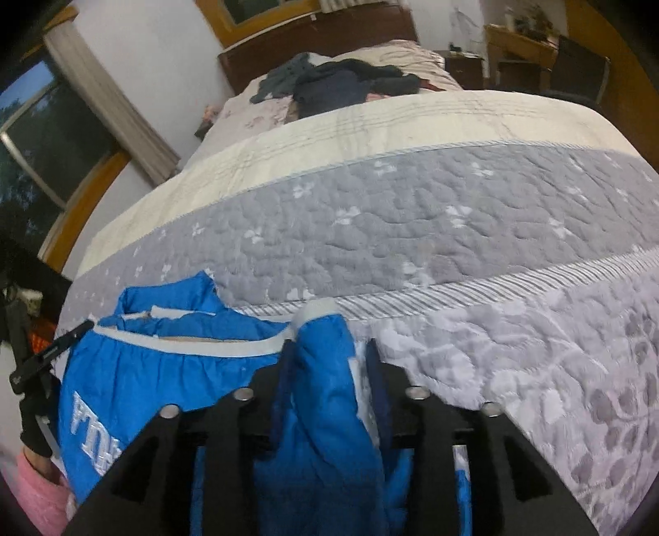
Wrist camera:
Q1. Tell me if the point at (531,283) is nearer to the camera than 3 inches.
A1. nope

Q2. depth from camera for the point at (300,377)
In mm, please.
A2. roughly 111 millimetres

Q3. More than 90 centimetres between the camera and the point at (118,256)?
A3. nope

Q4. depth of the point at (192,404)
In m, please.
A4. roughly 0.121 metres

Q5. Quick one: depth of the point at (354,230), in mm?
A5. roughly 188 millimetres

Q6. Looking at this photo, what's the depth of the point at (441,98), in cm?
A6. roughly 26.1 centimetres

